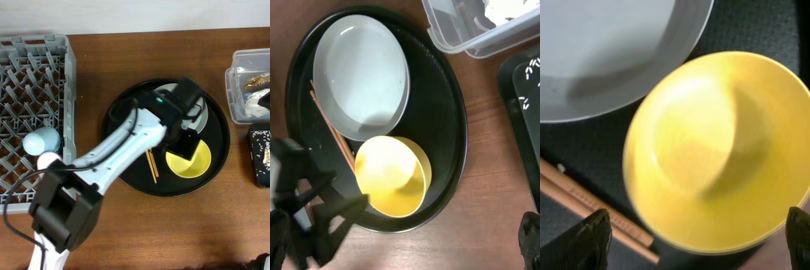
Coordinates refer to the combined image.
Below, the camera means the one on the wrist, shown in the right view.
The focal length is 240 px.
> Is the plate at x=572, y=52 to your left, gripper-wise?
yes
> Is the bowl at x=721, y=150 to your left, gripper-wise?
no
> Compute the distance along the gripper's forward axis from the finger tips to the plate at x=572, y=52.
84 mm
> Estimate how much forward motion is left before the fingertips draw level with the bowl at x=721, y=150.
91 mm
